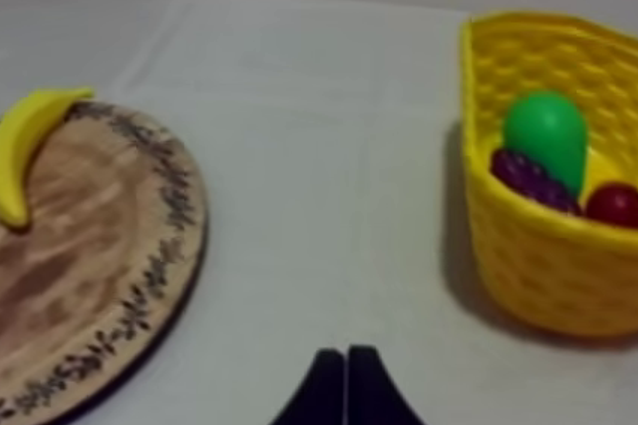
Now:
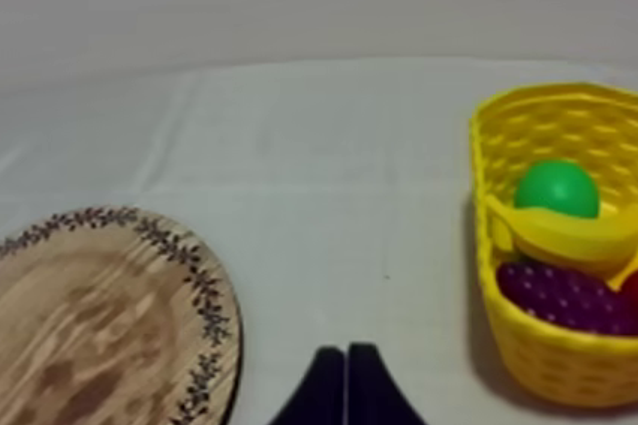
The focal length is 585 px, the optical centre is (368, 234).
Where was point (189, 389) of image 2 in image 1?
[145, 273]
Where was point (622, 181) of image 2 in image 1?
[607, 126]
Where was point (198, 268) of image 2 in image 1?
[169, 160]
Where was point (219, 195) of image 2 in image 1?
[199, 101]
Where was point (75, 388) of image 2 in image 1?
[26, 268]
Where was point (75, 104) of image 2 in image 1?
[64, 15]
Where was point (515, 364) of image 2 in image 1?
[494, 268]
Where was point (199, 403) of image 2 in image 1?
[155, 287]
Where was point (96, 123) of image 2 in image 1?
[83, 32]
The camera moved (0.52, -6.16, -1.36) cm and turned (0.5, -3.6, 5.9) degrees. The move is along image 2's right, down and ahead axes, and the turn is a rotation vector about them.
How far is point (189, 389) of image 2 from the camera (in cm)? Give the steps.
In image 1: (145, 273)
Lens distortion: too large to triangulate
Depth ≈ 35.8 cm
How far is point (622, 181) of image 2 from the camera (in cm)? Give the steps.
In image 1: (607, 126)
Lens distortion: too large to triangulate
Depth ≈ 44.5 cm
